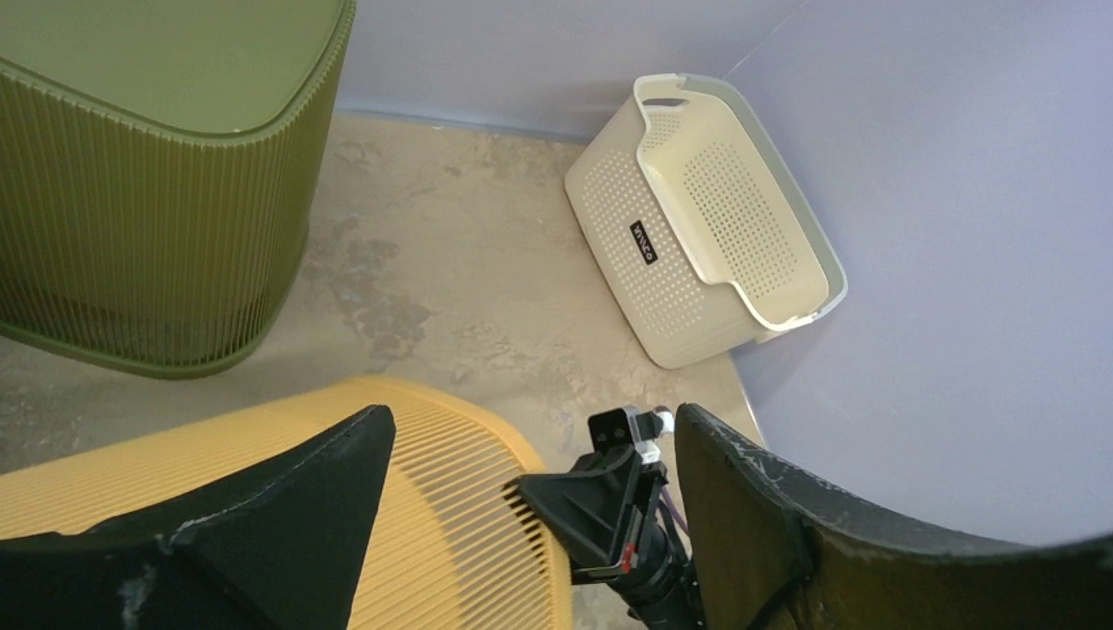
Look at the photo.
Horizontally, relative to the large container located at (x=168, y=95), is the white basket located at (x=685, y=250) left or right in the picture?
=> right
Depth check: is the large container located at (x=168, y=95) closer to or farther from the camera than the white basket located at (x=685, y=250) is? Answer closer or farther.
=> closer
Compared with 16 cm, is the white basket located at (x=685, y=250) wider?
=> yes
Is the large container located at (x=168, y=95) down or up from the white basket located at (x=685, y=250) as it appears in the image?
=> up
